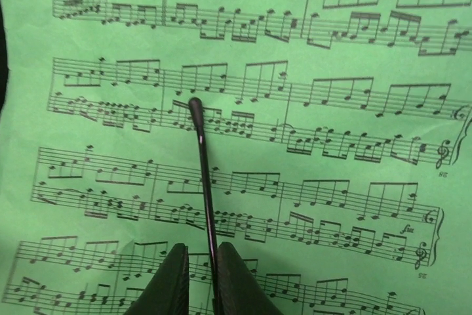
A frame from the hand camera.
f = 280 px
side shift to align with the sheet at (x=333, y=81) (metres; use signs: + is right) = 0.05
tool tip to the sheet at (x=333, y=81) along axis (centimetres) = 4
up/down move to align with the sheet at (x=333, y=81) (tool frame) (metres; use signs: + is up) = 0.05
